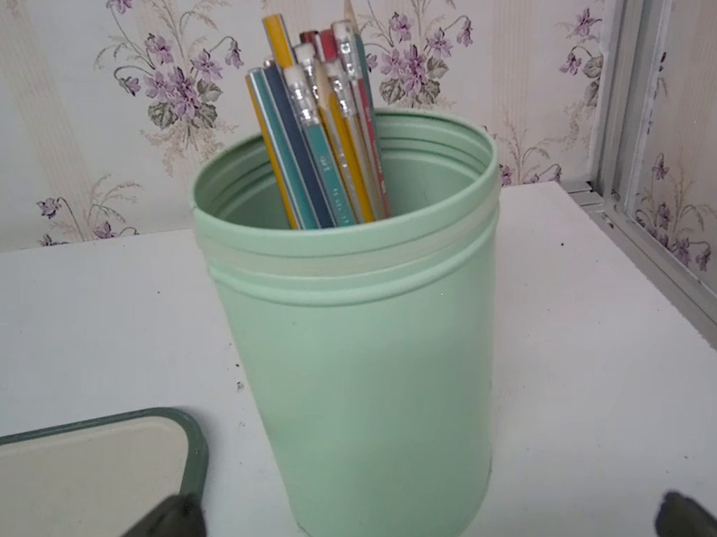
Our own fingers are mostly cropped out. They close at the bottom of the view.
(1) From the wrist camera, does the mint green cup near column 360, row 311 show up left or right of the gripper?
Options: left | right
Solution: left
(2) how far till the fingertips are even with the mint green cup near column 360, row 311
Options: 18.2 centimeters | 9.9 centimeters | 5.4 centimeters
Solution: 5.4 centimeters
